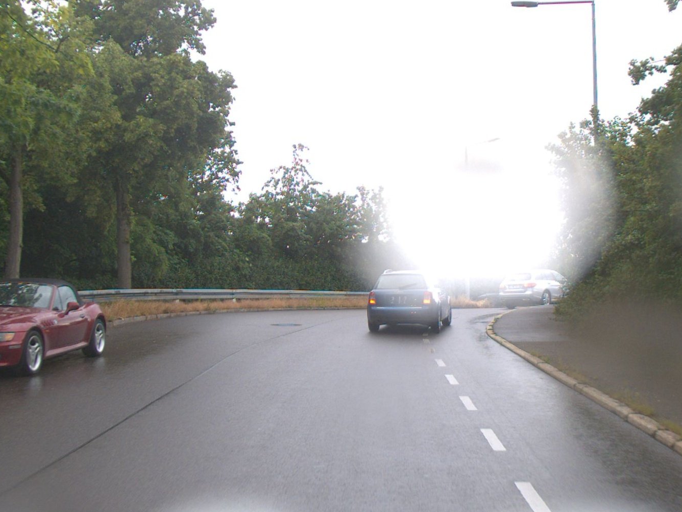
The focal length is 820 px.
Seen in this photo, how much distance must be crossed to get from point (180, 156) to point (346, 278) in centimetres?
1657

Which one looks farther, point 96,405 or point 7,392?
point 7,392

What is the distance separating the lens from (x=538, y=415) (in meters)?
8.50

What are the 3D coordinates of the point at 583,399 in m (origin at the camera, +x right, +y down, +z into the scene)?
(2.79, 1.58, 9.35)

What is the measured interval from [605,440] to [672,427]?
0.66 meters

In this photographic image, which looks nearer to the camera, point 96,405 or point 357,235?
point 96,405

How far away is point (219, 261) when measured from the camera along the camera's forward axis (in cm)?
3398

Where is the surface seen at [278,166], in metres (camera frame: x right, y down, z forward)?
(-3.00, -4.09, 40.03)

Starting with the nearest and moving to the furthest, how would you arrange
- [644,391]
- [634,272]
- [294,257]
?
[644,391] → [634,272] → [294,257]

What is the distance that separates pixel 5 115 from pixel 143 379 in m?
6.07

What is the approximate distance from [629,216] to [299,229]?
79.5ft

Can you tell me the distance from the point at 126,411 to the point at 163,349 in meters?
6.72

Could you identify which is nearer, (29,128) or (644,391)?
(644,391)

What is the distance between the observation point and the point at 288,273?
3781 cm

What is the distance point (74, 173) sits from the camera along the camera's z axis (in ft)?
76.3

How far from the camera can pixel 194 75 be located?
23212mm

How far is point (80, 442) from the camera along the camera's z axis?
24.3ft

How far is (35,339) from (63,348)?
40.4 inches

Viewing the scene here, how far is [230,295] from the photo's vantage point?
30115 millimetres

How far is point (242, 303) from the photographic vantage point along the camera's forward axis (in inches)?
1181

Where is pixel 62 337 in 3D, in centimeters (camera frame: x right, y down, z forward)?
(-419, 117, 1266)

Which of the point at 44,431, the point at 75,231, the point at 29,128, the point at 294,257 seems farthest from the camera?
the point at 294,257

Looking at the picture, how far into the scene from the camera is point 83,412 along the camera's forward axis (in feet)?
28.9
